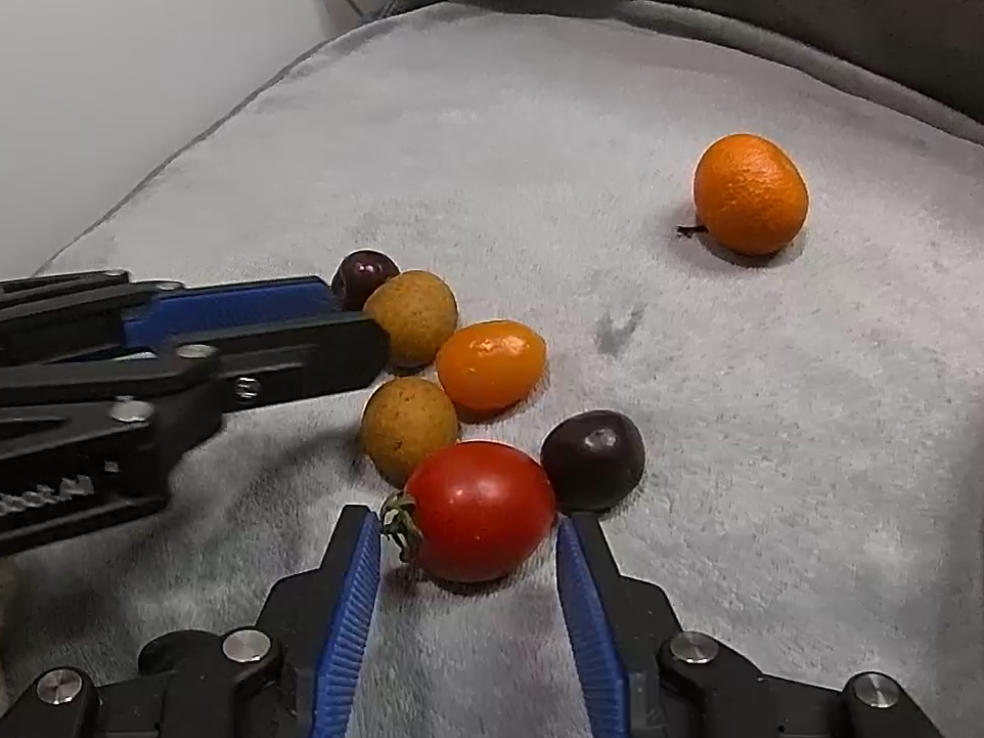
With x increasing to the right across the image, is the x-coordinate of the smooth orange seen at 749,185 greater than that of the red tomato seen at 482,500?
yes
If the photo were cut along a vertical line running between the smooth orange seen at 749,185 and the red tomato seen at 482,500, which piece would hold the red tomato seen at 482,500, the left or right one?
left
